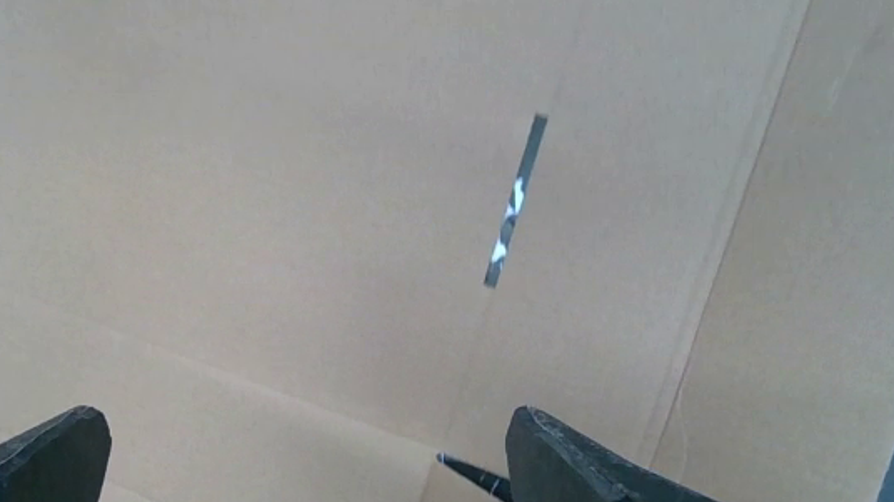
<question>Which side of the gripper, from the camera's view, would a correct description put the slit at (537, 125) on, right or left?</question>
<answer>Right</answer>
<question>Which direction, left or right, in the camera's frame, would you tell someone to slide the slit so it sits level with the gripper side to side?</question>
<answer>Left</answer>
